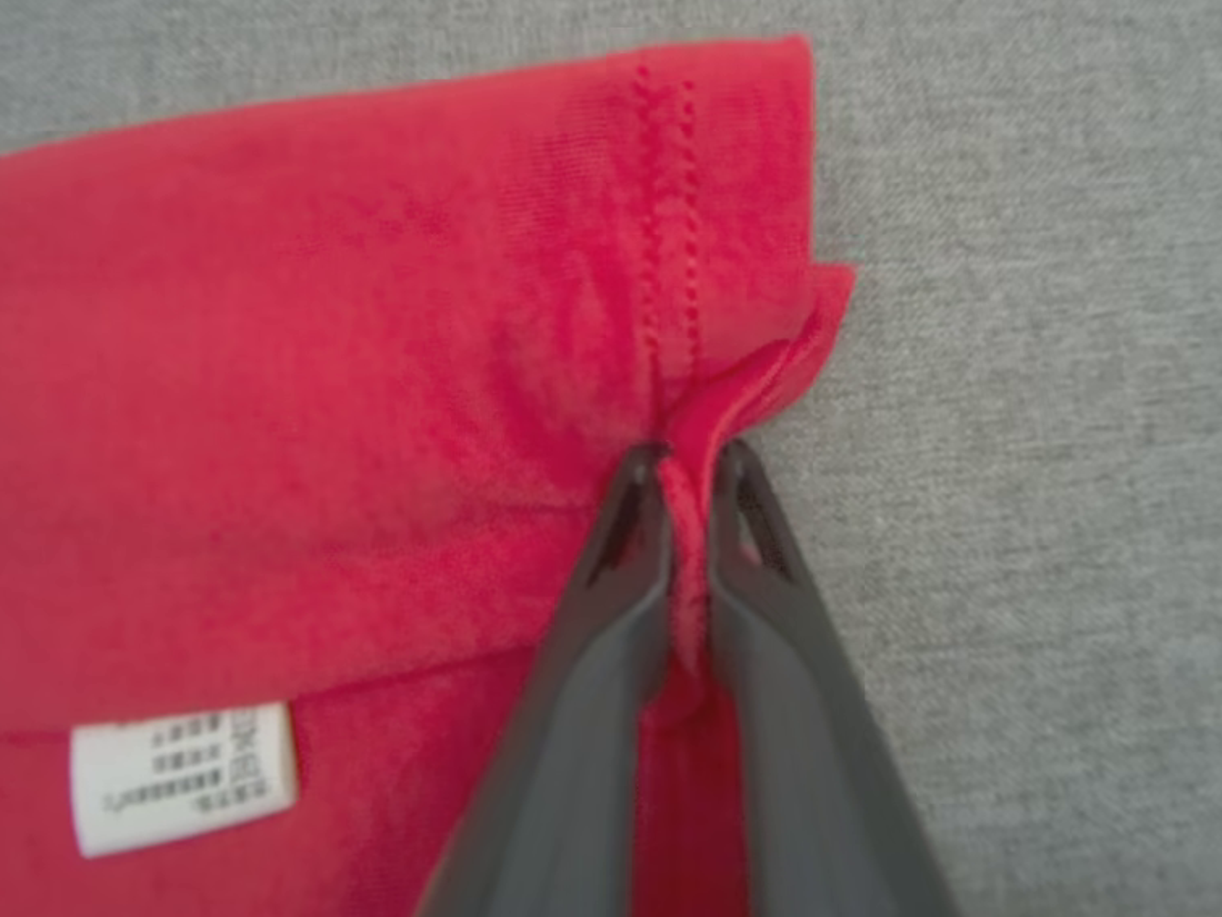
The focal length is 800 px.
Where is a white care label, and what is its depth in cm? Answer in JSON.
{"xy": [183, 775], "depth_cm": 8.9}
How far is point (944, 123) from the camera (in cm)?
10.9
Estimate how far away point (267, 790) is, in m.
0.089
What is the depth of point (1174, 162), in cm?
10.7
